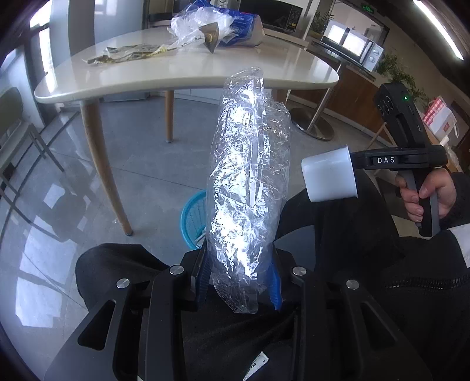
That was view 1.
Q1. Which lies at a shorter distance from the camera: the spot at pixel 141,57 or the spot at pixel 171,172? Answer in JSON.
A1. {"value": "spot at pixel 141,57"}

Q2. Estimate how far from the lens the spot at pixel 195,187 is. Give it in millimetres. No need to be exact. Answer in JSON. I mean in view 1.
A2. {"value_mm": 924}

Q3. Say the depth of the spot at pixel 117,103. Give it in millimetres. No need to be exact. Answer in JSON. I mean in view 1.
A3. {"value_mm": 1262}

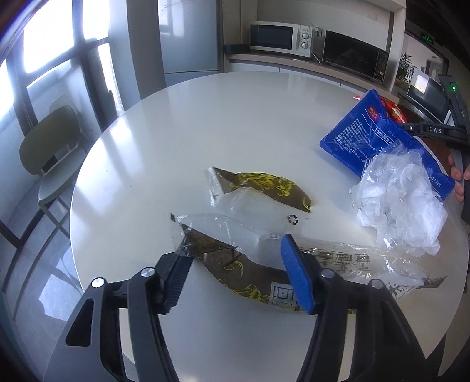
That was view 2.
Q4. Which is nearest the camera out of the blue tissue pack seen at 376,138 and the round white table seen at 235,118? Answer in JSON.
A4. {"value": "blue tissue pack"}

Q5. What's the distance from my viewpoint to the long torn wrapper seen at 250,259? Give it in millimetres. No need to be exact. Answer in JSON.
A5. {"value_mm": 113}

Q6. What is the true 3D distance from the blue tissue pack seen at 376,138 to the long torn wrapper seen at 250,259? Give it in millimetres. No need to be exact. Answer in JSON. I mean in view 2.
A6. {"value_mm": 172}

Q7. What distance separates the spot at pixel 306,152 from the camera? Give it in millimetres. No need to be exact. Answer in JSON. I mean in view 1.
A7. {"value_mm": 1267}

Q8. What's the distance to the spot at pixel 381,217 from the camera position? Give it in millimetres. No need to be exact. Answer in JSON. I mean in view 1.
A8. {"value_mm": 276}

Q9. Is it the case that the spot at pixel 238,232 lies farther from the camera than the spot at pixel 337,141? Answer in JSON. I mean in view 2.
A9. {"value": false}

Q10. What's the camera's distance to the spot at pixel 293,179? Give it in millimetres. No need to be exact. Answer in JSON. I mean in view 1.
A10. {"value_mm": 1088}

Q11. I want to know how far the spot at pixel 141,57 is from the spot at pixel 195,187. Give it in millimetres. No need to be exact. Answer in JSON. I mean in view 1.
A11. {"value_mm": 792}

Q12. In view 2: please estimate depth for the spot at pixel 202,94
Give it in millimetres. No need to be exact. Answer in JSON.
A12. {"value_mm": 350}

